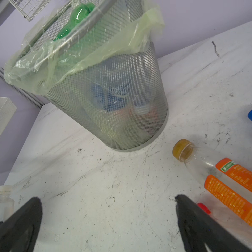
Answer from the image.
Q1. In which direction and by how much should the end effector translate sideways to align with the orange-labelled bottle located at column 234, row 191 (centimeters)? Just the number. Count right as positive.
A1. 17.0

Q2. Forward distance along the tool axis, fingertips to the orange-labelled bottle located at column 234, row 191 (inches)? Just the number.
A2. 2.5

